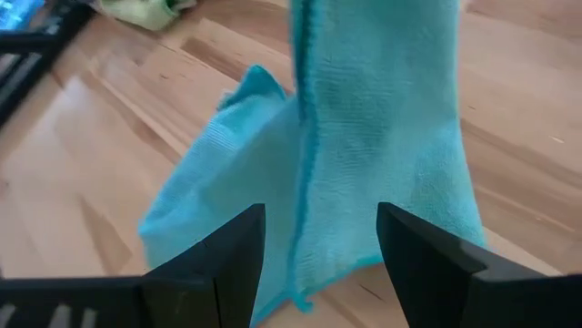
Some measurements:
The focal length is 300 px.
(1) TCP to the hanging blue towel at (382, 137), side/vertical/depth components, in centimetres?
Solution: 4.0 right, 1.0 up, 7.3 forward
